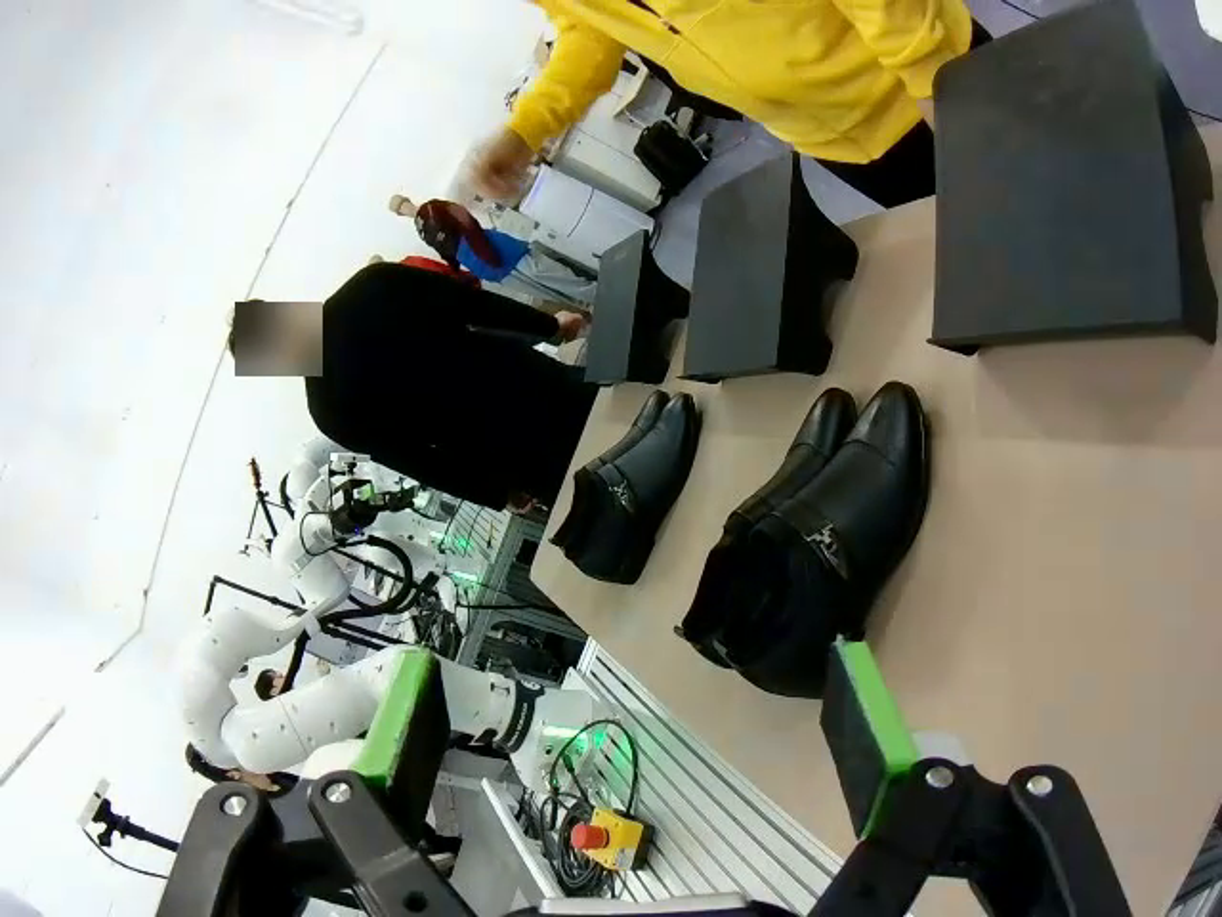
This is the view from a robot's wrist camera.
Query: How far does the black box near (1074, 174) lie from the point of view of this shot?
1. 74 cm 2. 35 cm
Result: 2.
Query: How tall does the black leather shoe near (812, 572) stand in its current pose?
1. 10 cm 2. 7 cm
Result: 1.
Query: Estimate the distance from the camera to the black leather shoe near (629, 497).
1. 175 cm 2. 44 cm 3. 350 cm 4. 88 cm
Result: 4.
